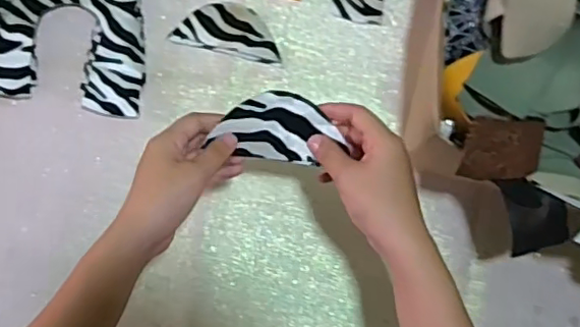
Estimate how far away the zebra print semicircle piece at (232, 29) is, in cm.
59.5
